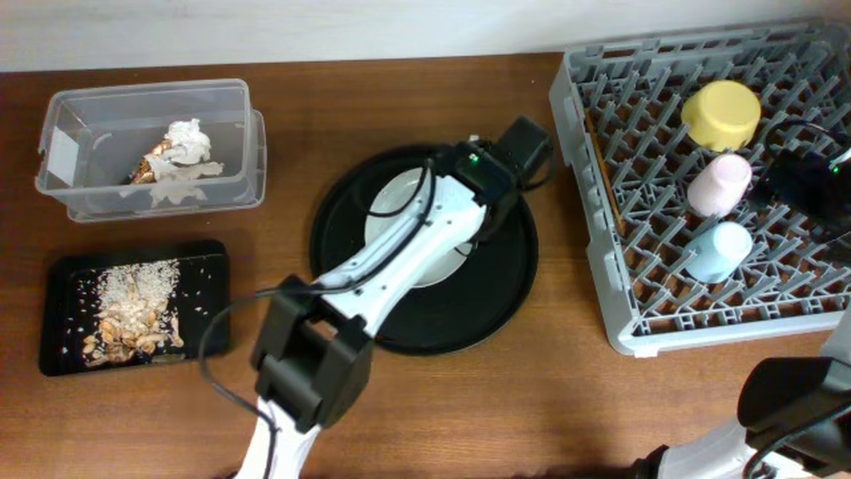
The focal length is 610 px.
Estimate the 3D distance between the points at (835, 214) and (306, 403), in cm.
53.3
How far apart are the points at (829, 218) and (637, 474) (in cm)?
34.8
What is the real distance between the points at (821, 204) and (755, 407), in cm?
23.7
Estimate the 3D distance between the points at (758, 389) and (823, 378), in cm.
9.3
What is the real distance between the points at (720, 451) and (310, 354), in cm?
39.5
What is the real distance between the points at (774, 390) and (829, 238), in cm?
22.9
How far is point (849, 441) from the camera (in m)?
0.462
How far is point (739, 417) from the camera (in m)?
0.516
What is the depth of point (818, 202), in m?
0.604
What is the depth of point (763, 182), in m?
0.651
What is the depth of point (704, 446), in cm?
61.4
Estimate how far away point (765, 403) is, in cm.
48.2
